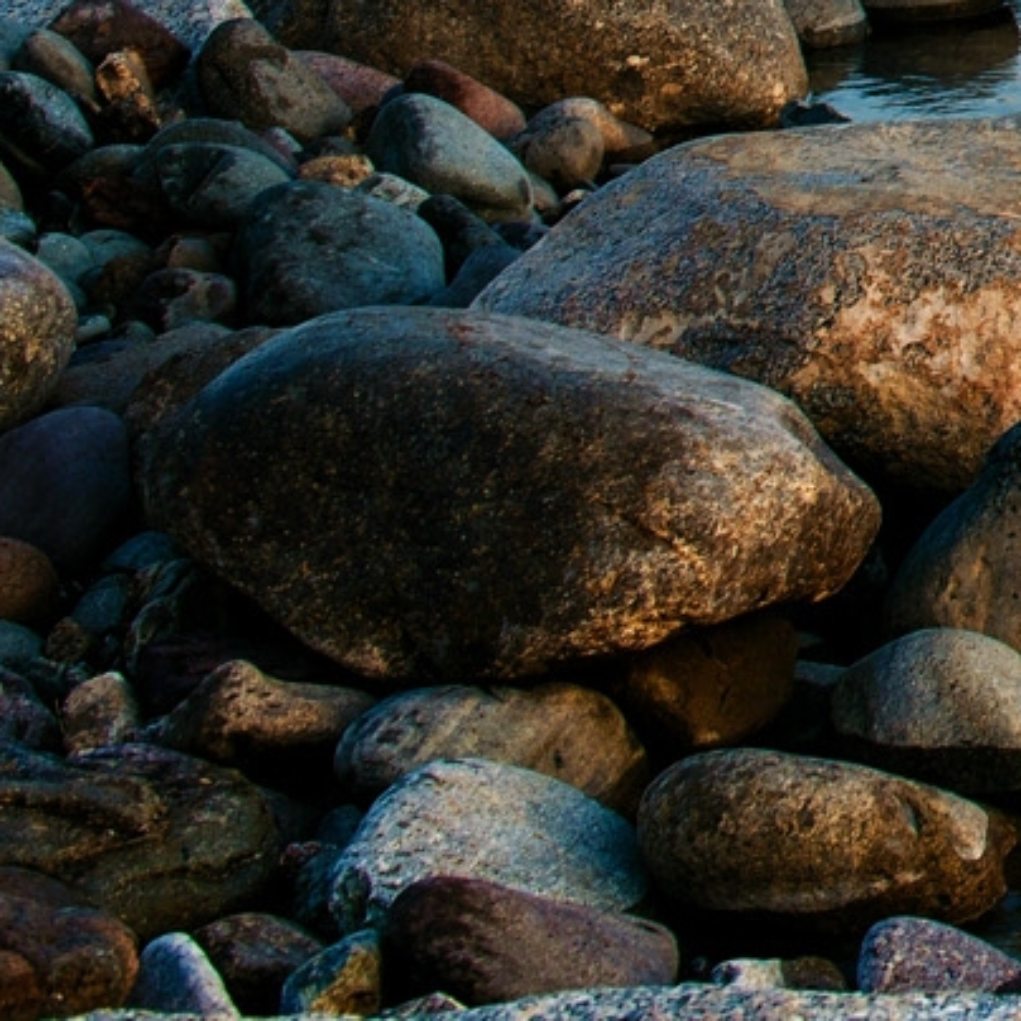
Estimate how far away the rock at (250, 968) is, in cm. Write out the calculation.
Endpoints: (194, 932), (281, 995)
Physical span ≈ 21.8 cm
Apparent span = √((281 − 194)² + (995 − 932)²) = 107 px
Focal length ≈ 2260 px
Distance = focal length × physical span ÷ apparent span = 2260 × 21.8 ÷ 107 = 460.4 cm
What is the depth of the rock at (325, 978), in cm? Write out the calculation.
Endpoints: (282, 989), (382, 989)
Physical span ≈ 19.4 cm
Apparent span = 382 − 282 = 100 px
Distance = focal length × physical span ÷ apparent span = 2260 × 19.4 ÷ 100 = 438.4 cm
